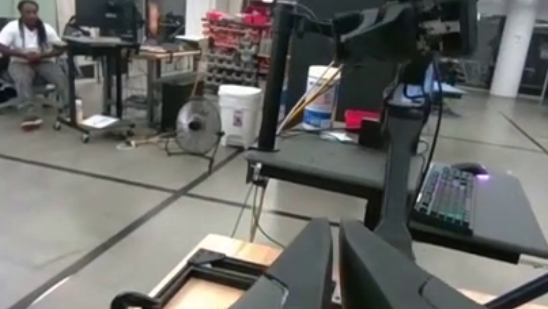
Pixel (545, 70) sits 5.1 metres from the camera.
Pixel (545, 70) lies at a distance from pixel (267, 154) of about 5.2 metres.
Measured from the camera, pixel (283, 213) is 3.2 metres away.
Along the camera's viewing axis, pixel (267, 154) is 1.2 metres out.
